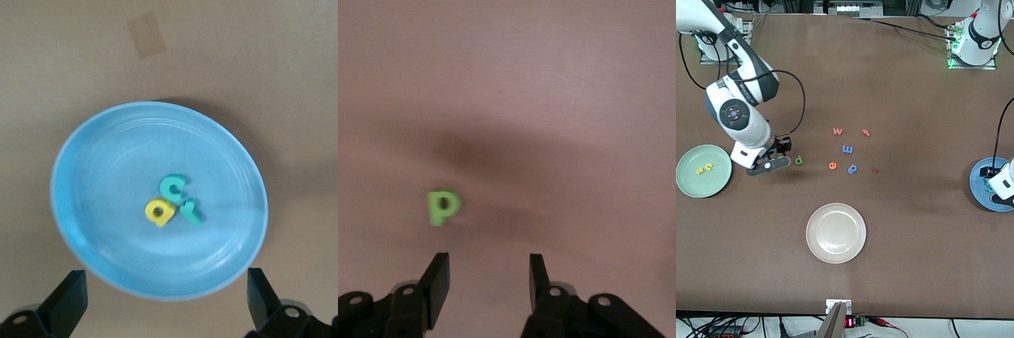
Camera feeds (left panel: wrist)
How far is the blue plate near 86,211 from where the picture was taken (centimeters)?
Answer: The distance from the camera to the blue plate near 86,211 is 27.2 cm.
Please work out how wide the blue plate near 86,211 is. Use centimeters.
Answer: The width across the blue plate near 86,211 works out to 19.4 cm.
